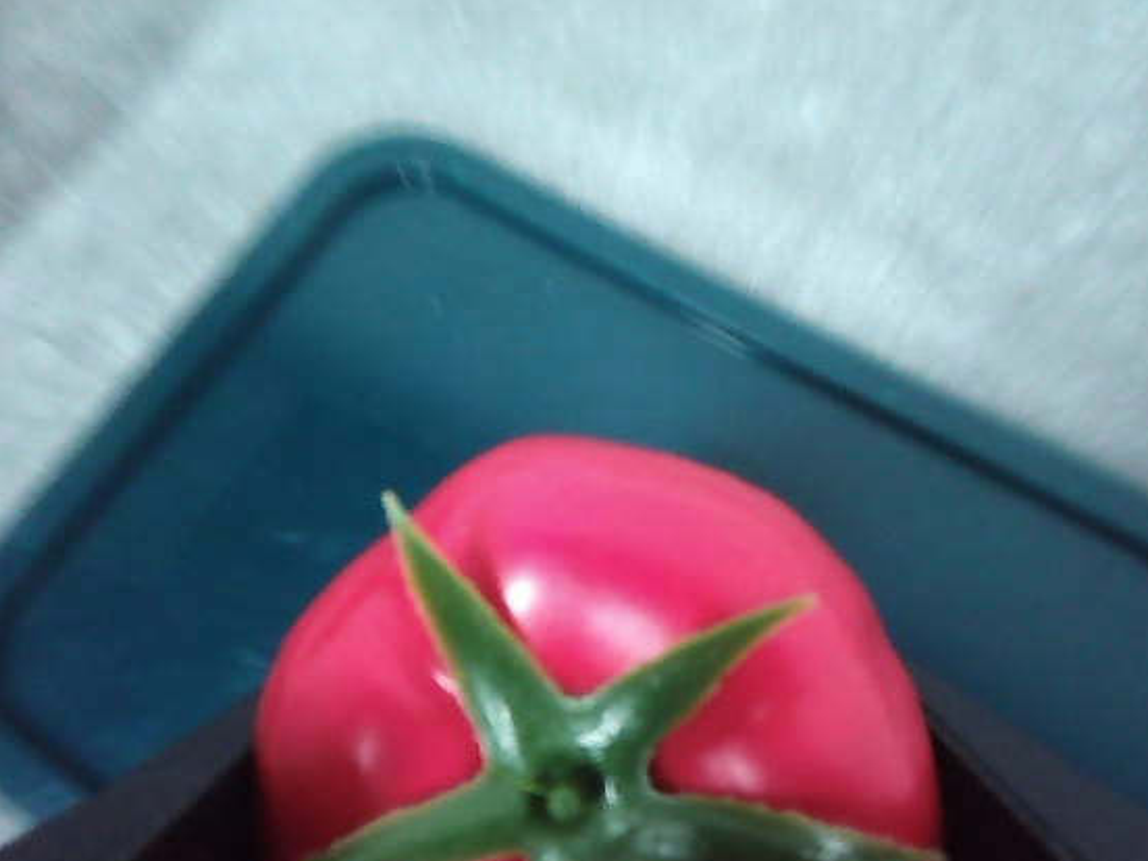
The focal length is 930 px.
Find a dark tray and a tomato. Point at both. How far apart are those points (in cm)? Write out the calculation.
Dark tray: pixel (429, 312), depth ≈ 20.8 cm
Tomato: pixel (610, 552), depth ≈ 8.4 cm
Gap in the image plane ≈ 5.6 cm
Depth gap = 20.8 - 8.4 = 12.4 cm
Total distance = sqrt(gap in the image plane^2 + depth gap^2) = sqrt(5.6^2 + 12.4^2) = 13.6 cm
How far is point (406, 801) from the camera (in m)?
0.077
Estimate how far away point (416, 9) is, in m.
0.241
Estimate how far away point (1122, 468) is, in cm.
18.8
